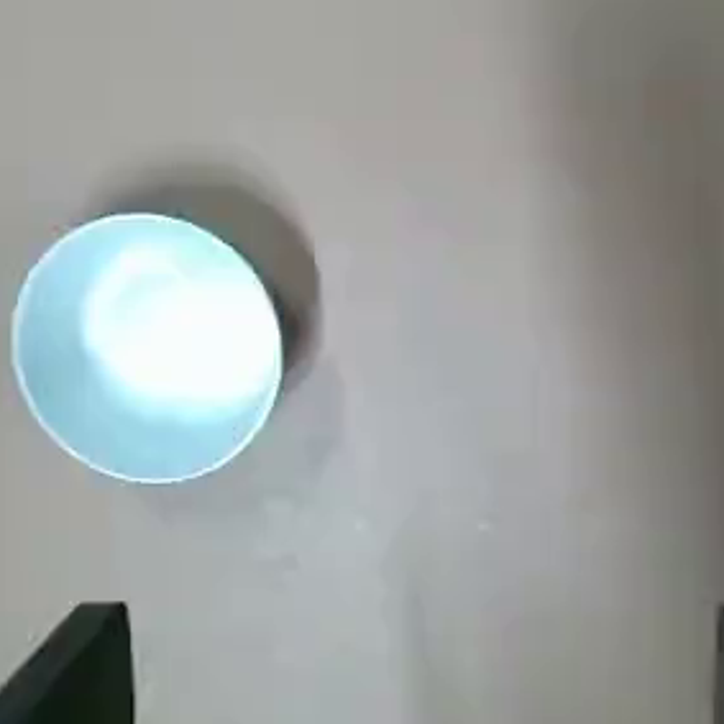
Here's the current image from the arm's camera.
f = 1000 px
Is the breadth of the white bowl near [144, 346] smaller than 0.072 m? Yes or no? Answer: no
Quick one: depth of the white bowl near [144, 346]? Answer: 469 mm.
